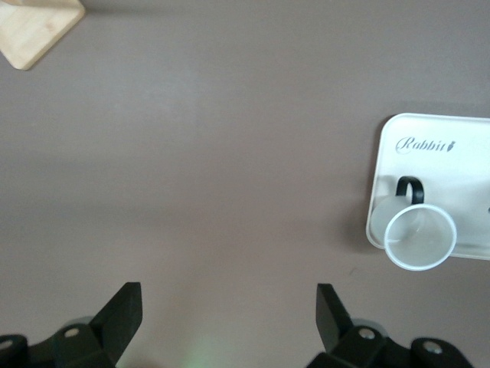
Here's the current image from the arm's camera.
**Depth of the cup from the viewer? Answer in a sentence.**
In camera coordinates, the cup has a depth of 19.3 inches.

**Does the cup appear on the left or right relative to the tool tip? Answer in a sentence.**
To reach the cup, the hand has to go right.

